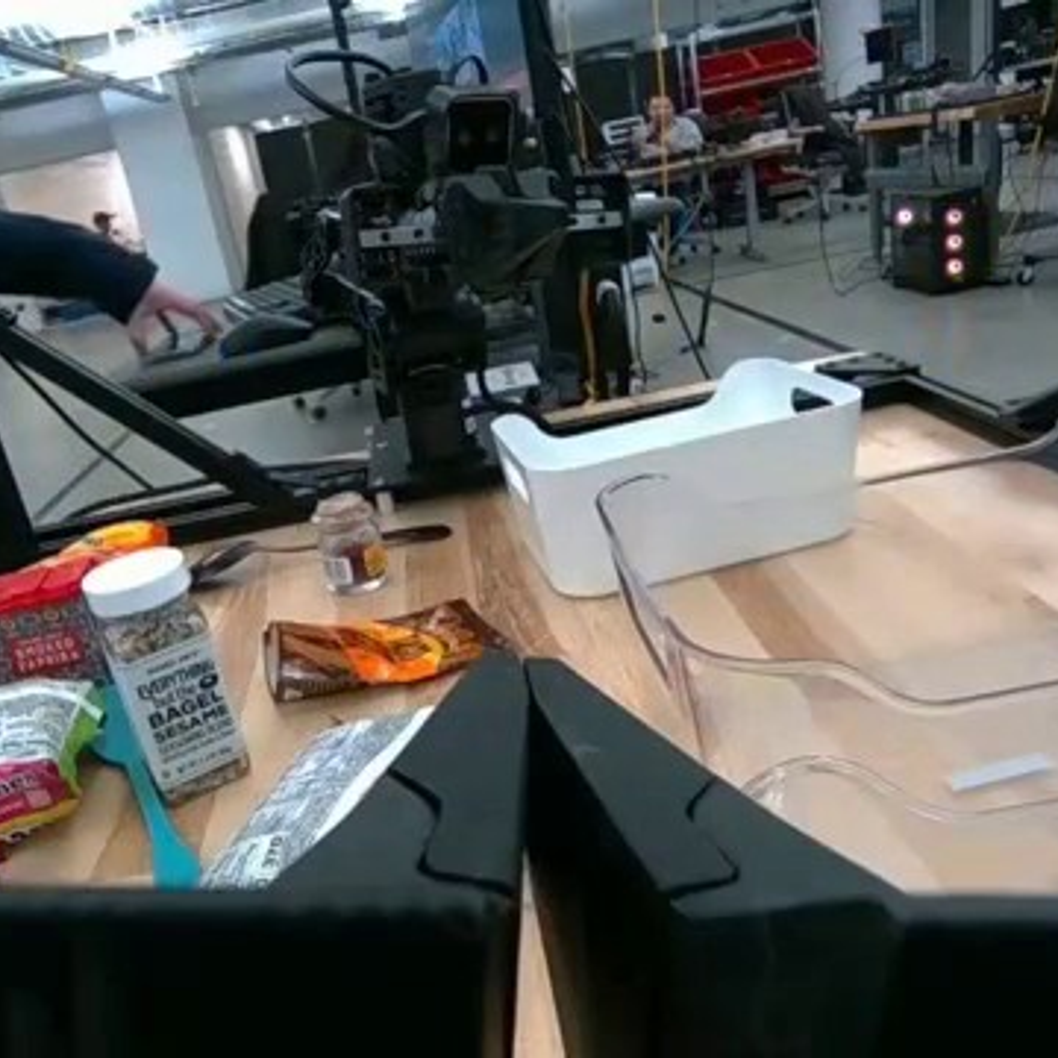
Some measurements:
Prompt: Sliding a ruler held flat across the picture from its top edge downward, which of the seasoning bottle located at 151,621 or the teal utensil located at 177,865 does the ruler reach first?
Response: The seasoning bottle

Prompt: With y measured upward from the image's bottom edge, is the y of the seasoning bottle located at 151,621 less than the y of the teal utensil located at 177,865?
Response: No

